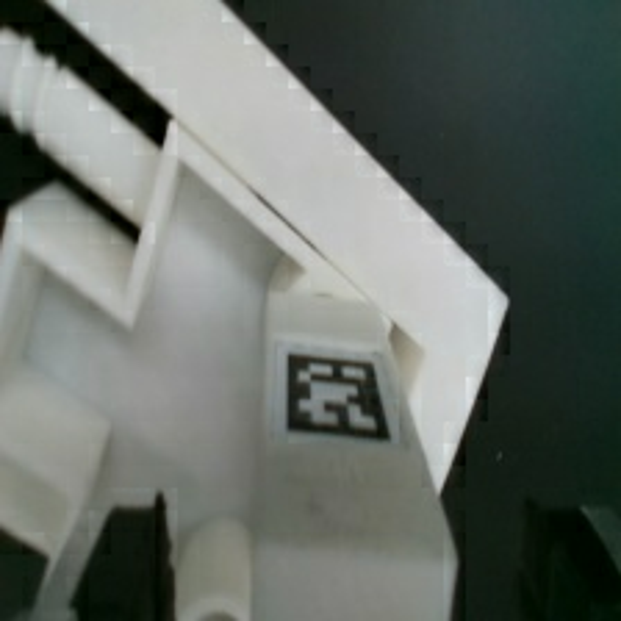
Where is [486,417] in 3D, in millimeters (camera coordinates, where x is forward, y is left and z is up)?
(176, -69, -25)

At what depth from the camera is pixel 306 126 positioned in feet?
0.389

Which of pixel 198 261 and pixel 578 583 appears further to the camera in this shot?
pixel 198 261

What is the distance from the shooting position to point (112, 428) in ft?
0.514

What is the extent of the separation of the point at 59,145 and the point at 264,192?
61 millimetres

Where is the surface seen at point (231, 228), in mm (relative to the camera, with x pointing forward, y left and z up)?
(150, 29, 15)

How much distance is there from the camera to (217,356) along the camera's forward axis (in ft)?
0.516

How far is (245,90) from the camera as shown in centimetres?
11.5

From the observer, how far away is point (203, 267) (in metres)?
0.151

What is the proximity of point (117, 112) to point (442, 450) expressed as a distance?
0.115 metres

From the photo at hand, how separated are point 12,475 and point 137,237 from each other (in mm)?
58

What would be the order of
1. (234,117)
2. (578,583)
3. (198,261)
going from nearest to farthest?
(578,583)
(234,117)
(198,261)

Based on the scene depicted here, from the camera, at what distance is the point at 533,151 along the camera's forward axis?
6.33 inches

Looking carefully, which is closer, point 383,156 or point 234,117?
point 234,117

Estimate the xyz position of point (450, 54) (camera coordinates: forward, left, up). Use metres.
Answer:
(0.151, -0.046, 0.049)

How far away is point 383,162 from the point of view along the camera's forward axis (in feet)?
0.505

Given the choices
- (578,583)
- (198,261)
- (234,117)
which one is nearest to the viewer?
(578,583)

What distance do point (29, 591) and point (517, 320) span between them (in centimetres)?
19.4

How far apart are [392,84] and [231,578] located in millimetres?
111

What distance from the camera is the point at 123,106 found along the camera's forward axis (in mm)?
140

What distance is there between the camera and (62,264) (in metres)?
0.121

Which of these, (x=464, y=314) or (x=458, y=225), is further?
(x=458, y=225)

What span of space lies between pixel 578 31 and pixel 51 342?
0.633 feet
